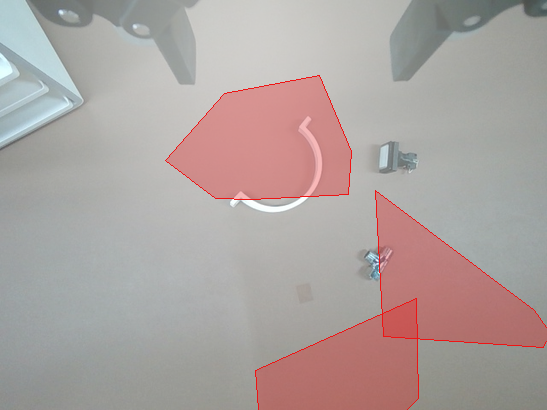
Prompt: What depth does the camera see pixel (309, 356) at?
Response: approx. 21.3 inches

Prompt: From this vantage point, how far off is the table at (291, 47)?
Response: approx. 23.2 inches

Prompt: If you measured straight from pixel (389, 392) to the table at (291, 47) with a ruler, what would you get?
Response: approx. 24.1 inches

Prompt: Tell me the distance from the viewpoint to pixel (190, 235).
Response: approx. 21.8 inches

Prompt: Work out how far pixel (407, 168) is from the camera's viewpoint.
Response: approx. 22.4 inches

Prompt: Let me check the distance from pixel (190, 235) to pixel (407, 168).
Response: approx. 15.3 inches

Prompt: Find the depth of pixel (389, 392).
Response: approx. 21.2 inches

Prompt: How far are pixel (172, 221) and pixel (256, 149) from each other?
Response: approx. 7.3 inches

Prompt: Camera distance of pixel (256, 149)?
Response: approx. 22.4 inches

